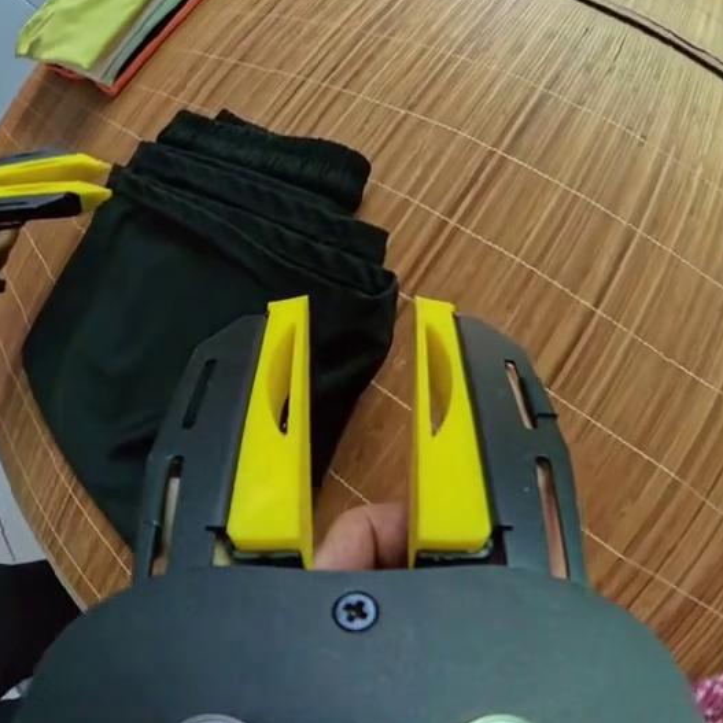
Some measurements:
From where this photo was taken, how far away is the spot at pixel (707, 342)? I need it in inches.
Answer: Roughly 6 inches from the viewpoint.
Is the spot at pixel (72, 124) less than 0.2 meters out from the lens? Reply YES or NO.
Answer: NO
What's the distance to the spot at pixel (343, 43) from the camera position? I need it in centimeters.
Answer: The camera is 23 centimeters from the spot at pixel (343, 43).
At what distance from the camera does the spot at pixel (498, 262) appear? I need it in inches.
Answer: 8 inches.
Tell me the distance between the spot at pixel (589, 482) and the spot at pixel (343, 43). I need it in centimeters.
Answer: About 34 centimeters, straight-line.
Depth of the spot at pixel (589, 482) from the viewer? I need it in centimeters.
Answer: Depth: 17 centimeters.
